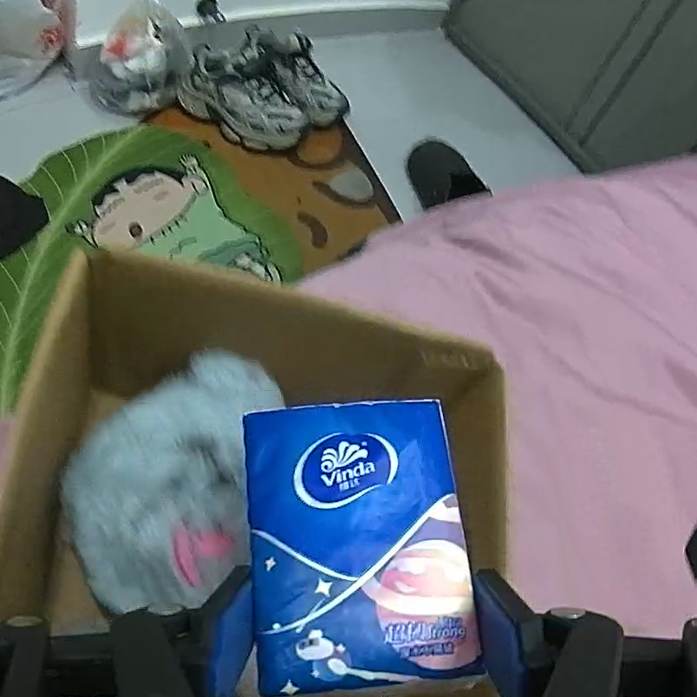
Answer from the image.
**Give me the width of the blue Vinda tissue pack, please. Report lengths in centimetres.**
About 4.6 centimetres across.

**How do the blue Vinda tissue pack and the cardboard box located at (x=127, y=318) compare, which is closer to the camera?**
The blue Vinda tissue pack is closest.

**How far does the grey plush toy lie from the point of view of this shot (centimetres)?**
I'd estimate 19.0 centimetres.

